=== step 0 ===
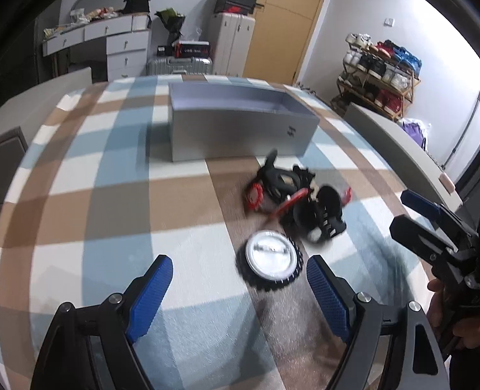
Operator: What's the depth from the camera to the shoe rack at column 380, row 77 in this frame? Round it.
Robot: It's about 0.99 m away.
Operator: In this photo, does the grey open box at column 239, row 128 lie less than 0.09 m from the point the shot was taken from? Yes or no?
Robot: No.
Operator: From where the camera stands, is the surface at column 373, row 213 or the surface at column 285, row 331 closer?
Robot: The surface at column 285, row 331 is closer.
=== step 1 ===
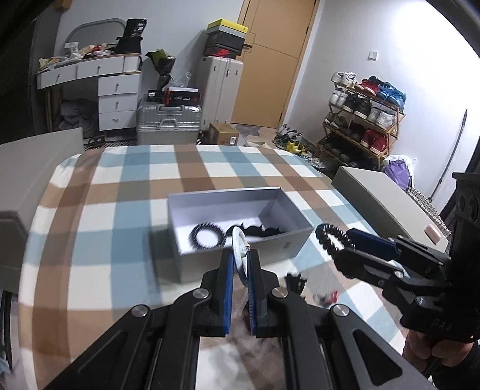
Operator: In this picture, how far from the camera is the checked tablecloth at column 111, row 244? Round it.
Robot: The depth is 0.23 m.
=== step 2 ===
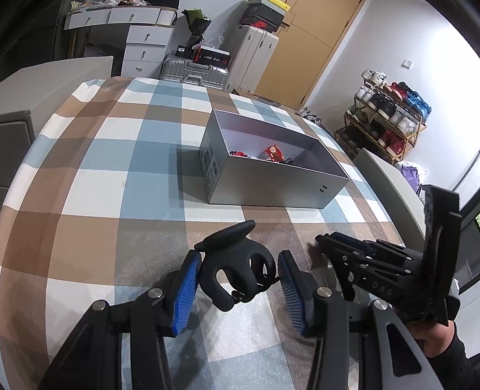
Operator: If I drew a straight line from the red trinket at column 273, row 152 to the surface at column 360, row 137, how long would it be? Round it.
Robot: Around 1.63 m.
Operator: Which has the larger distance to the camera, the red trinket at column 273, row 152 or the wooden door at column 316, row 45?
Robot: The wooden door.
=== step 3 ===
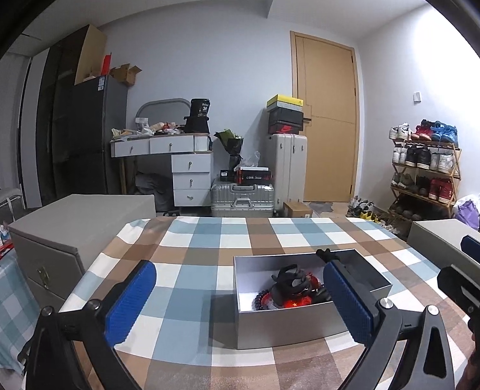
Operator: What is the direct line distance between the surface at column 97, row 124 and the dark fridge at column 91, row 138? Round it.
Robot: About 0.15 m, straight-line.
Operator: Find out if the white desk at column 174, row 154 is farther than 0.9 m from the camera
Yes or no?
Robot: Yes.
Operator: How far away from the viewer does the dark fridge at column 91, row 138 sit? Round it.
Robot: Around 1.44 m.
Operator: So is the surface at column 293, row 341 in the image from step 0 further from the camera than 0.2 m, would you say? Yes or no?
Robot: No.
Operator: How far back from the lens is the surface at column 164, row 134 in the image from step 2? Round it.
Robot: Depth: 0.26 m.
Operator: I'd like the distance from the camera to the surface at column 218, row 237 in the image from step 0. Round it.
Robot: Around 0.16 m.
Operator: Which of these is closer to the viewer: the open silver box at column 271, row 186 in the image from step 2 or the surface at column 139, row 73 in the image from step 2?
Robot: The open silver box at column 271, row 186 in the image from step 2, it seems.
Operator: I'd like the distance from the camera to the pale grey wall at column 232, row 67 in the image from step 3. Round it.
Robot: It's 1.83 m away.
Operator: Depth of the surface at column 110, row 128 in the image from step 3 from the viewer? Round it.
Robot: The surface at column 110, row 128 in the image from step 3 sits about 1.55 m away.
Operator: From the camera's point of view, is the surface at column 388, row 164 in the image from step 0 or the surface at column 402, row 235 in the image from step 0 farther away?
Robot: My answer is the surface at column 388, row 164 in the image from step 0.
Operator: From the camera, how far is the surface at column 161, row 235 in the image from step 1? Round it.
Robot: 0.27 m from the camera.
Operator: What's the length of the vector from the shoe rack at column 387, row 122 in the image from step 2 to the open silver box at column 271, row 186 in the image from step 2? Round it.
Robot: Just about 1.57 m.
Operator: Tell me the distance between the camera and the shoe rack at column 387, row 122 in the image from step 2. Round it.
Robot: I'd estimate 1.15 m.
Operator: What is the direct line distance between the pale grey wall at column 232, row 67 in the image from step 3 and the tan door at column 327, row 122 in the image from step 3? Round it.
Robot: 1.24 m
